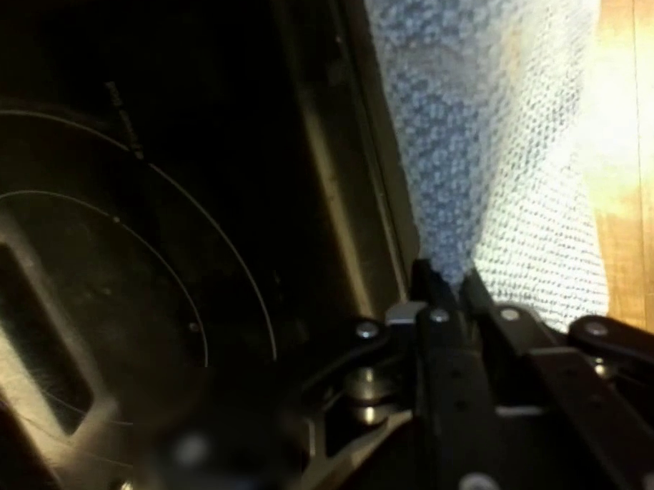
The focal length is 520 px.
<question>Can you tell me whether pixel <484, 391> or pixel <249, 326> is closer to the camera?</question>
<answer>Pretty sure it's pixel <484, 391>.</answer>
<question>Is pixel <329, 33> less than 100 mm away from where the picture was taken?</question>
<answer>no</answer>
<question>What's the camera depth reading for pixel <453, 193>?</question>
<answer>It's 146 mm away.</answer>
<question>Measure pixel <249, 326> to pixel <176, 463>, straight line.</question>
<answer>Around 182 mm.</answer>
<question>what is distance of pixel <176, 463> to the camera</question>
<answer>Roughly 83 mm.</answer>
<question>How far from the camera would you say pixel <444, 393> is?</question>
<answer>Depth: 91 mm.</answer>
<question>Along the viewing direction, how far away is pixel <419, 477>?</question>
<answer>81 mm or so.</answer>
